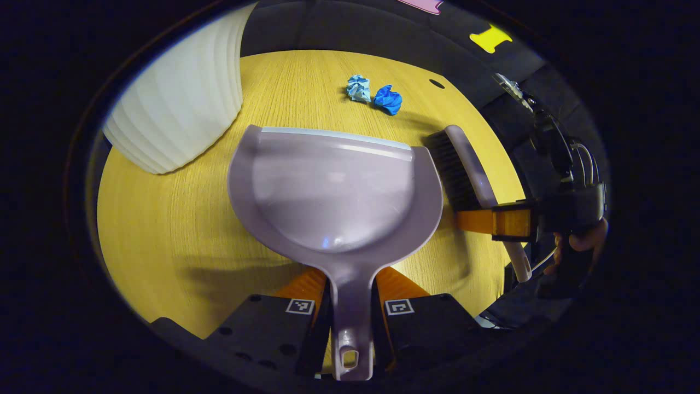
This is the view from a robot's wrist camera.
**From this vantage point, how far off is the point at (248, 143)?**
145mm.

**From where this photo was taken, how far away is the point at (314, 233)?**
151mm.

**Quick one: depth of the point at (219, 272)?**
118mm.

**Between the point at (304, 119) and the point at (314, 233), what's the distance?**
159mm.

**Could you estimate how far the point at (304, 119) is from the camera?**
195mm.

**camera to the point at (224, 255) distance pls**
125mm.

